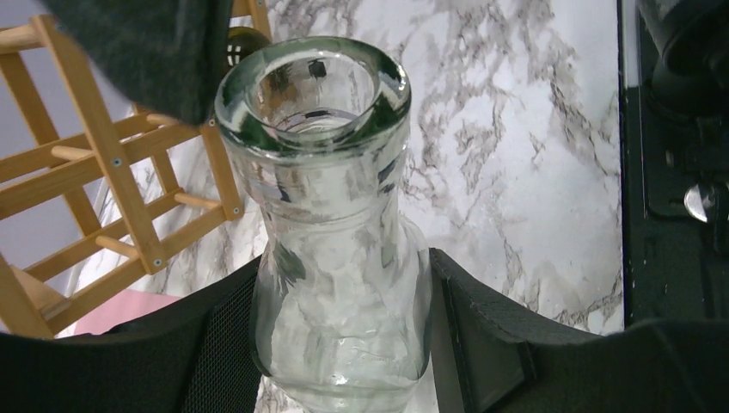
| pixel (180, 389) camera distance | 0.064m |
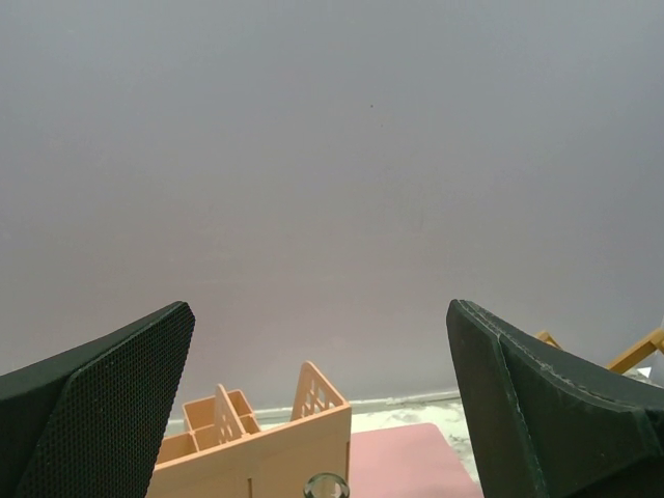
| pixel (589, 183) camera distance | 0.734m |
